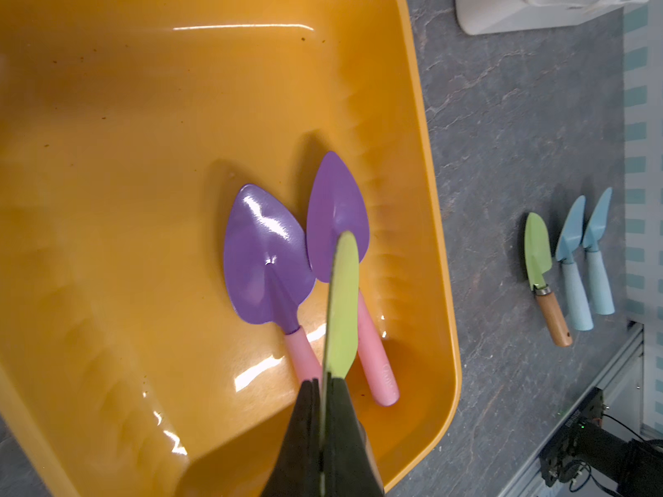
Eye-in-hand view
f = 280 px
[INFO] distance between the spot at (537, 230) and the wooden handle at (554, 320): 12.4 cm
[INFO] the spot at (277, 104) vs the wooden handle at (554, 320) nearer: The spot at (277, 104)
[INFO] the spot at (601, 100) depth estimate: 45.9 cm
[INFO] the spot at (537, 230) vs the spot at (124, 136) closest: The spot at (124, 136)
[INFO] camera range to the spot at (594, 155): 47.0 cm
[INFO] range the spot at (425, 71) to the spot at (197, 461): 38.3 cm
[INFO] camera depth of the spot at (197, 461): 21.5 cm
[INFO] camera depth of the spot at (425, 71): 28.0 cm
